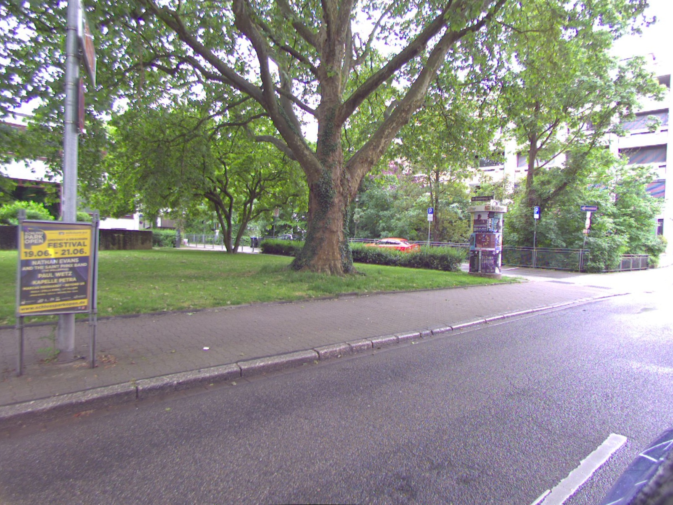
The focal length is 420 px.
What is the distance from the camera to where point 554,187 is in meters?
25.7

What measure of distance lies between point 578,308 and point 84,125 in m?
11.1

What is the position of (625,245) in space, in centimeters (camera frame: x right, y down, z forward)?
(1573, -40, 2360)

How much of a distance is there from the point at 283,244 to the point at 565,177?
17.9 m

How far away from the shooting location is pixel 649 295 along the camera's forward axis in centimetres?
1448

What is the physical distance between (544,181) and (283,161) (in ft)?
53.7

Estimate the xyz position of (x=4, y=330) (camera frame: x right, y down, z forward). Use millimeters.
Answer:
(-4520, 1022, 5485)

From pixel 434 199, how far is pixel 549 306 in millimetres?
22607

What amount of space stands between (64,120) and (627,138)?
47960 millimetres

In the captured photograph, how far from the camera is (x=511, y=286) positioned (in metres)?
14.4

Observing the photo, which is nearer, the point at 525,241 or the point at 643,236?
the point at 525,241

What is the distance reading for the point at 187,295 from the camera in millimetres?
8263

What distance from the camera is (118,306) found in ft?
23.2

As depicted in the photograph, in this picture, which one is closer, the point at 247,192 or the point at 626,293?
the point at 626,293

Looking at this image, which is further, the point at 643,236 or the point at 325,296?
the point at 643,236

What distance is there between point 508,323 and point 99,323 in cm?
743

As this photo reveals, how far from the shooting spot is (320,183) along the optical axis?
11896 mm

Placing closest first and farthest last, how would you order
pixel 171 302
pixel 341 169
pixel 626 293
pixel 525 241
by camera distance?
1. pixel 171 302
2. pixel 341 169
3. pixel 626 293
4. pixel 525 241

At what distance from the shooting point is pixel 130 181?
21053 millimetres

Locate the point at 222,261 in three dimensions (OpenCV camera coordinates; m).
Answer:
(-4.93, 0.36, 17.78)

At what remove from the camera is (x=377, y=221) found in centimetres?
3657

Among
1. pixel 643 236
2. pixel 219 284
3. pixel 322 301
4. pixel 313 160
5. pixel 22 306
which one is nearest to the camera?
pixel 22 306

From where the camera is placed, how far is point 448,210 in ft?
105
